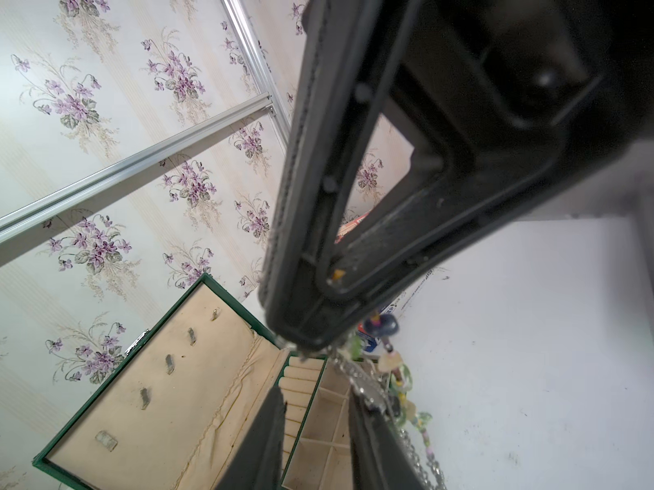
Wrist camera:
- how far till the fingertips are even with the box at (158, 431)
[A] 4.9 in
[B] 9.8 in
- A
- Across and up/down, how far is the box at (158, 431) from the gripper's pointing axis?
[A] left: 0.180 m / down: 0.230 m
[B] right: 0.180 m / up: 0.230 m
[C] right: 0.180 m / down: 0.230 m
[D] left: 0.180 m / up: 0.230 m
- A
